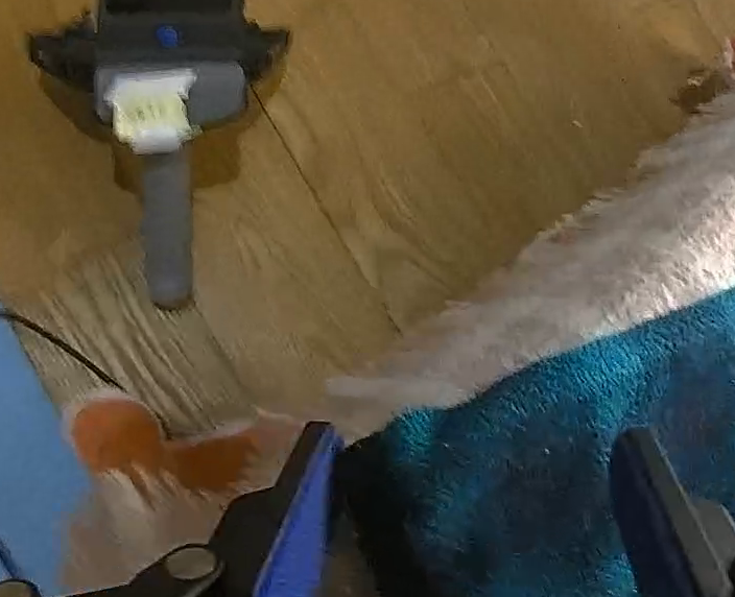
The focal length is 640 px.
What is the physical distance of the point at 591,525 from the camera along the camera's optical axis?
14.0cm

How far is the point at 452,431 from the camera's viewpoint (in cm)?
14.8

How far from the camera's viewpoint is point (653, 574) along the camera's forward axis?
0.086m

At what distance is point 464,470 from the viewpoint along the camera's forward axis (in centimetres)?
14.3

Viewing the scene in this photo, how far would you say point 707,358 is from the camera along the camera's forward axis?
17.4 centimetres

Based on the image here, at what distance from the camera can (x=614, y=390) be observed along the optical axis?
0.522 feet

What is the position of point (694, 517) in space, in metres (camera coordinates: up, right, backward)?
(-0.034, 0.048, -0.083)

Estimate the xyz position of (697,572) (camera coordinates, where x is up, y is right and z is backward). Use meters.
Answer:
(-0.038, 0.043, -0.072)

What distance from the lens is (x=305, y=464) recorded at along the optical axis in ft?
0.344

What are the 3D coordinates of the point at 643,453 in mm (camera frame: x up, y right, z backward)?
(-27, 46, -100)

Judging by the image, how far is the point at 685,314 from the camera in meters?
0.178

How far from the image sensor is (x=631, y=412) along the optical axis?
15.9 centimetres

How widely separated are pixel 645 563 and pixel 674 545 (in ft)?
0.039

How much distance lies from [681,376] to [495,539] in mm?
77
